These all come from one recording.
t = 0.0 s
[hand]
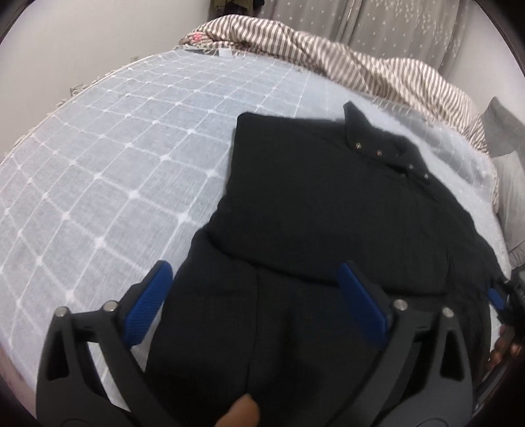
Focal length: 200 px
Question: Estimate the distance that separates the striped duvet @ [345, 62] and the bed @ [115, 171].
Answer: They're about 32.4 in apart.

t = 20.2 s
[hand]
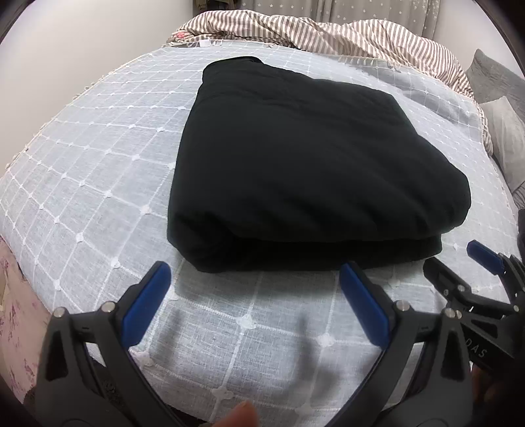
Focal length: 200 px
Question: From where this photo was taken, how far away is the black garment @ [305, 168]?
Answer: Its depth is about 4.7 in.

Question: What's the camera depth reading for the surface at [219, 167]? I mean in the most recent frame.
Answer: The depth is 4.8 in.

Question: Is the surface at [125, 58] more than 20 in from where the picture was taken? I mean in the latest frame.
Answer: yes

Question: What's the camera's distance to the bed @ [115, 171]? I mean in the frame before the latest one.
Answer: Depth: 9.0 in.

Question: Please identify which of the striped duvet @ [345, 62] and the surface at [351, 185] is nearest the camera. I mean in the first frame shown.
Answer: The surface at [351, 185] is the nearer one.

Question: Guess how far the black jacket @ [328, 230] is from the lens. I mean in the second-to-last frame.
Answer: Approximately 8.0 in.

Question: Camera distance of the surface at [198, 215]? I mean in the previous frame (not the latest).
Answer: Maybe 8.6 in.

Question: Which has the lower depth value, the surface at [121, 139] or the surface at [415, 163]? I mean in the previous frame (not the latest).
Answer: The closer one is the surface at [121, 139].

